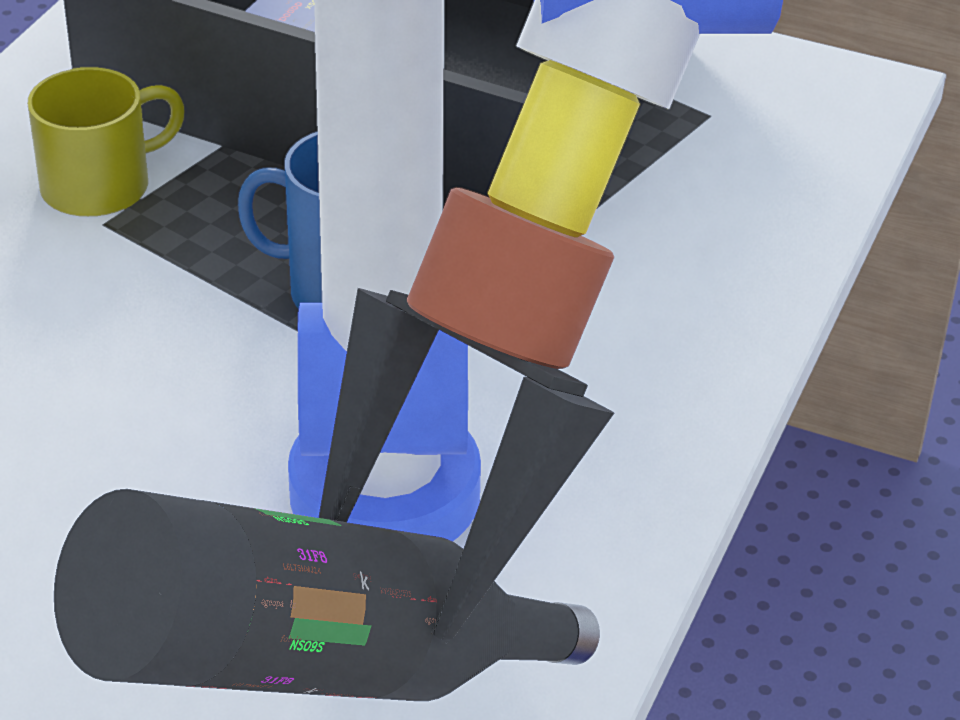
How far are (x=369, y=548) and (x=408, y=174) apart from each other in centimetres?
33.8

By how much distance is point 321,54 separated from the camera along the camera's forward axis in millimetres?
1185

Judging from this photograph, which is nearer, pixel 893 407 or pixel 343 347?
pixel 343 347

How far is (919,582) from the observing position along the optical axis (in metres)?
2.25

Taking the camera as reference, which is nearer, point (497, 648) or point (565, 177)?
point (565, 177)

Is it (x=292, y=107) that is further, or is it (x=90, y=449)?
(x=292, y=107)

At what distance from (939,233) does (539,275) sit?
4.469ft

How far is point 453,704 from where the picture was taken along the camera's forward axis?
124.7 centimetres

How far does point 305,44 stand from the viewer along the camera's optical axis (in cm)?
155.8

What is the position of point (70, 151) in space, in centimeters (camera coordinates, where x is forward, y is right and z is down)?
(155.0, -29.5, -15.0)

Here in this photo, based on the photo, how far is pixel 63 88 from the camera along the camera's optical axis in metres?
1.60

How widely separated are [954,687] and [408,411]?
3.473ft

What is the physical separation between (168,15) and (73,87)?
0.291ft

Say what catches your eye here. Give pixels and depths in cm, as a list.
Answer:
- bottle [284, 604]: 86.8 cm

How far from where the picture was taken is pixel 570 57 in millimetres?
899

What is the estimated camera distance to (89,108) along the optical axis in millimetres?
1619

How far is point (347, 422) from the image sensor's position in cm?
97.8

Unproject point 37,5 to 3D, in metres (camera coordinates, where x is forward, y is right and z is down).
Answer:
(3.067, -0.630, -0.505)
